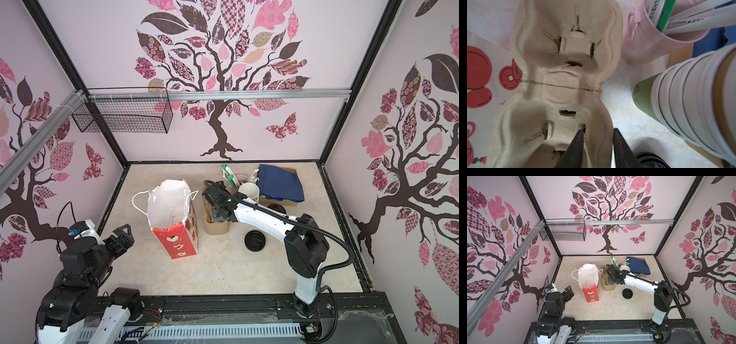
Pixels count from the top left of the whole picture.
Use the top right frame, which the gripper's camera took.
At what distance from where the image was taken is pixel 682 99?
8.2 centimetres

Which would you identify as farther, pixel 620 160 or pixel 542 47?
pixel 542 47

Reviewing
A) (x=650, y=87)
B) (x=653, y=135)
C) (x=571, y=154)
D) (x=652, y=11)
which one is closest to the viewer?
(x=571, y=154)

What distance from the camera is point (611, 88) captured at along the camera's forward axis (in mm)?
221

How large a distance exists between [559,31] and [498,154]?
133 mm

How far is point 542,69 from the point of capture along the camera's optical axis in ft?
0.296

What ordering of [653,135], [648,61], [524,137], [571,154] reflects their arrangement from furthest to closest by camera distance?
[653,135] → [648,61] → [524,137] → [571,154]

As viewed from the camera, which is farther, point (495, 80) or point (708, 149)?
point (495, 80)

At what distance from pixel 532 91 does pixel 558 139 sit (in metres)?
0.066

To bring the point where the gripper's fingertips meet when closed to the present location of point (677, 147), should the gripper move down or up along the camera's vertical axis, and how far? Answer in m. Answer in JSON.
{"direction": "down", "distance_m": 0.091}

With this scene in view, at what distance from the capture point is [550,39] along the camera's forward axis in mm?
116

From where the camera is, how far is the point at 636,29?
0.146 meters

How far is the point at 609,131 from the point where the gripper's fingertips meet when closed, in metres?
0.018

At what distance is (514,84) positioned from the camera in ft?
0.476

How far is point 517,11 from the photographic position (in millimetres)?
92

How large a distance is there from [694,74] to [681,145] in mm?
229

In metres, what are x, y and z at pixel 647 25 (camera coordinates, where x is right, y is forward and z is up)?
(0.067, 0.128, 0.070)

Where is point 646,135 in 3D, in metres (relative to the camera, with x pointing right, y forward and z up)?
(0.110, 0.213, -0.115)

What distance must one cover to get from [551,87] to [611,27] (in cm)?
8.1

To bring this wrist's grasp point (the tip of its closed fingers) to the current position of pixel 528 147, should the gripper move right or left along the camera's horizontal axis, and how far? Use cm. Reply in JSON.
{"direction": "left", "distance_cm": 7.0}

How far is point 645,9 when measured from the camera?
12.3 cm

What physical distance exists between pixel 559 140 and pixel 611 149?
2.72 inches

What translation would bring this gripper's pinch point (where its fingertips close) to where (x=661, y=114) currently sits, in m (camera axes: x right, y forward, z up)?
(0.075, 0.016, 0.013)

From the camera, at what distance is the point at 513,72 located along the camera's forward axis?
0.479 ft

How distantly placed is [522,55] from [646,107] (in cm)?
17.1

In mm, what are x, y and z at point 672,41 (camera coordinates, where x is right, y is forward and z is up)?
(96, 122, 48)

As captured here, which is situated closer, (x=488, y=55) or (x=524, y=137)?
(x=524, y=137)
